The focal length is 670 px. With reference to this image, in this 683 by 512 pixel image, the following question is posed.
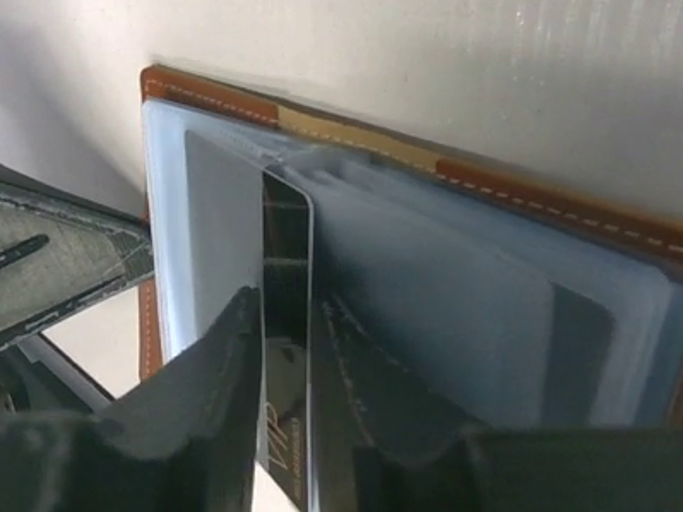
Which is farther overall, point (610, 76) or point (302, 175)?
point (302, 175)

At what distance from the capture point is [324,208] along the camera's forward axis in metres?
0.133

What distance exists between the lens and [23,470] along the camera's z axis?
3.2 centimetres

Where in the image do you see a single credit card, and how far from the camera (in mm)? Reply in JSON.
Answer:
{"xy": [286, 221], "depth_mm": 138}

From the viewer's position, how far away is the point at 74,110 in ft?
0.737

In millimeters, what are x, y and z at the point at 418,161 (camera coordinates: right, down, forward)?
(14, -18, 128)

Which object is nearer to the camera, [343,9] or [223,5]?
[343,9]

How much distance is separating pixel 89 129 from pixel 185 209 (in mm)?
70

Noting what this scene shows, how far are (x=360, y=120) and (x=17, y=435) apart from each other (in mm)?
112

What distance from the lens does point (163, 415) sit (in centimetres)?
7.8

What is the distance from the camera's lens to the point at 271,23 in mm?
144

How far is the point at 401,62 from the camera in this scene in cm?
12.5

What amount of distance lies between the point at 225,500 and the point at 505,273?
63mm

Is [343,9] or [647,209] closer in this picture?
[647,209]

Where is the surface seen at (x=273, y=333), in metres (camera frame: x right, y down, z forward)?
(-0.015, 0.016, 0.142)

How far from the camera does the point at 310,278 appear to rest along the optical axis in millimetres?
139

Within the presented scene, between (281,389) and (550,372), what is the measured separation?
0.192 feet

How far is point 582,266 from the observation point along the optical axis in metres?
0.103
